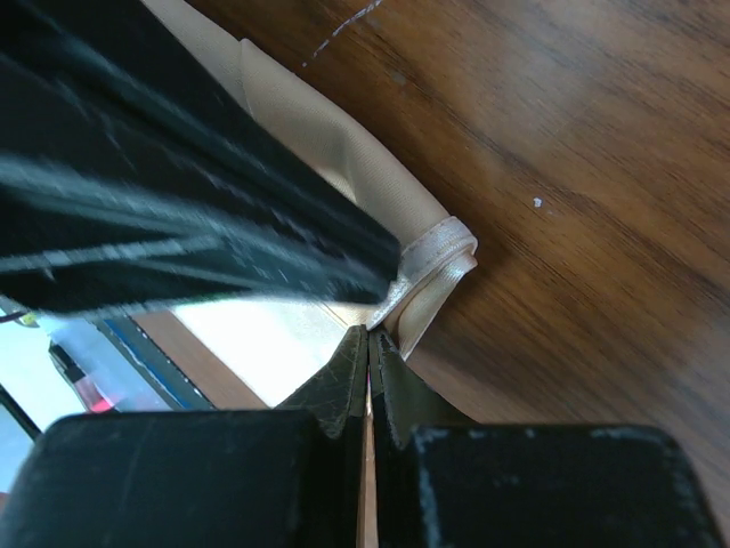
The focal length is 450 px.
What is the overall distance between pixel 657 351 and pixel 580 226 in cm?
3.3

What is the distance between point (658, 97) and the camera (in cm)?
7.2

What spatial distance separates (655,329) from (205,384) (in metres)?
0.325

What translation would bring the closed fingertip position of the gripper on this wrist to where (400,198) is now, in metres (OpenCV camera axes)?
(0.008, -0.038, -0.041)

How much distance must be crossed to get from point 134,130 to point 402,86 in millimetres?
59

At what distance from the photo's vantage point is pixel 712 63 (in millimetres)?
66

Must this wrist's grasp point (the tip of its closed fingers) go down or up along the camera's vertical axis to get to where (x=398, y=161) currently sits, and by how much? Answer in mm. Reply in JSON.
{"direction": "up", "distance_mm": 47}

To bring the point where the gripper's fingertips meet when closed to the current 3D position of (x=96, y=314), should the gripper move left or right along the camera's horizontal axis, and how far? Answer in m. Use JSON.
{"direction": "left", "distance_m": 0.062}

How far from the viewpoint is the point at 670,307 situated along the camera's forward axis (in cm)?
8.9

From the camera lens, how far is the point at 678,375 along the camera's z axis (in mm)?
96

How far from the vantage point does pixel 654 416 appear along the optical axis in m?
0.106

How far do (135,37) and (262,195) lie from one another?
0.097ft

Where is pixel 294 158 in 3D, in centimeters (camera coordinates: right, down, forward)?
(-1.4, -2.2, 8.1)

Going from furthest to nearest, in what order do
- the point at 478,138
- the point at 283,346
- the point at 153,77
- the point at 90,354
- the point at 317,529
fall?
the point at 90,354
the point at 283,346
the point at 478,138
the point at 153,77
the point at 317,529

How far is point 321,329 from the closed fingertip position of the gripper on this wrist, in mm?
22

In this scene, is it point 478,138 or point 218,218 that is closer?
point 218,218

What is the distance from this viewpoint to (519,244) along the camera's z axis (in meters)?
0.104

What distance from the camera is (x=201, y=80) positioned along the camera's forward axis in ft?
0.237

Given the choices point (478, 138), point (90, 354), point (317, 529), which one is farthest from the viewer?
point (90, 354)

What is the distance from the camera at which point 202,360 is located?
31.9cm

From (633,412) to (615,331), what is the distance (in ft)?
0.081

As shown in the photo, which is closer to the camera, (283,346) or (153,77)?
(153,77)

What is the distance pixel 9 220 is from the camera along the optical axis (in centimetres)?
8.4

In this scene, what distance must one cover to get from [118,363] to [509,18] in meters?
0.569

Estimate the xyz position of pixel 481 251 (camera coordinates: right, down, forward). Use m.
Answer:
(0.027, -0.007, 0.112)

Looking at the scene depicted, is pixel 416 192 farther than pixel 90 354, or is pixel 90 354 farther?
pixel 90 354

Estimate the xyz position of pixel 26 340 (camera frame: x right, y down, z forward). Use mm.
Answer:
(-1663, 285, 2121)
